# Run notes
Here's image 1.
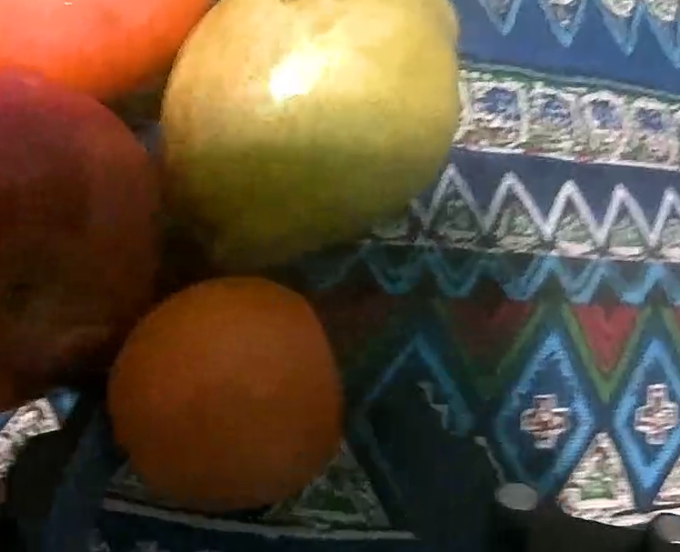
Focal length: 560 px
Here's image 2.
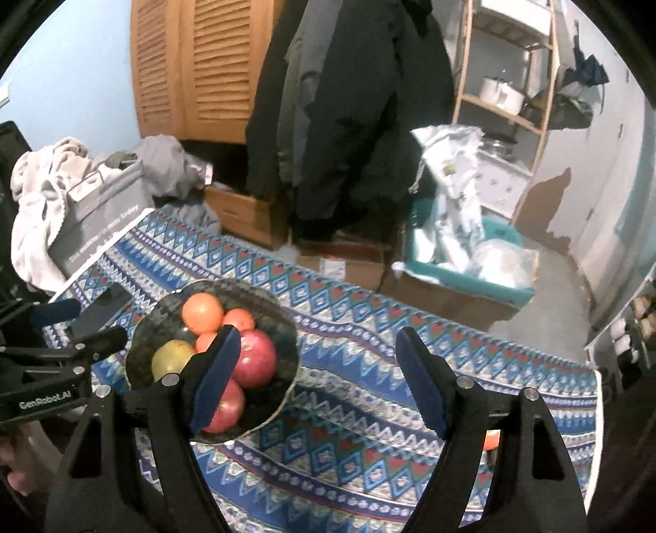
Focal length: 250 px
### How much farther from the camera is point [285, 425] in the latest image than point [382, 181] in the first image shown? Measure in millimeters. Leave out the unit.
143

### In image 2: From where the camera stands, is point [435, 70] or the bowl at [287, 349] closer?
bowl at [287, 349]

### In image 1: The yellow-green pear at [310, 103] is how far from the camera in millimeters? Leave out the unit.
92

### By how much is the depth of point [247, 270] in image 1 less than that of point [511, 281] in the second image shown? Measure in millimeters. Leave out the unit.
360

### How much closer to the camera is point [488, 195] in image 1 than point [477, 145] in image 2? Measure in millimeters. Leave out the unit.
340

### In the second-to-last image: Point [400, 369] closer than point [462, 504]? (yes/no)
No.

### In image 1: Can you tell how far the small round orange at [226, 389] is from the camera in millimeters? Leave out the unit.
89

